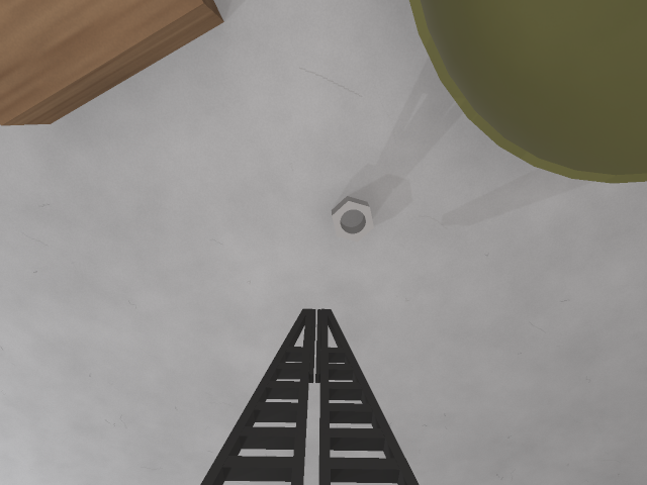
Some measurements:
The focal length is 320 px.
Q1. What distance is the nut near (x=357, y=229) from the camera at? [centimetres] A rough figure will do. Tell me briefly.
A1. The nut near (x=357, y=229) lies at roughly 16 centimetres from the camera.

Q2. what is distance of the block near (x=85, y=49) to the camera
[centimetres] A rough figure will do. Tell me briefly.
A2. From the lens, the block near (x=85, y=49) is about 12 centimetres away.

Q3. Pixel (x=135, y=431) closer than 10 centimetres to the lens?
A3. No

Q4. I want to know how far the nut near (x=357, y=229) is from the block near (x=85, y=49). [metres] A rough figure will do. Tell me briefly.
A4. From the nut near (x=357, y=229) to the block near (x=85, y=49) it is 0.13 metres.

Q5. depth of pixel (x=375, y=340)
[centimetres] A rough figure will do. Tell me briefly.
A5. The camera is separated from pixel (x=375, y=340) by 20 centimetres.

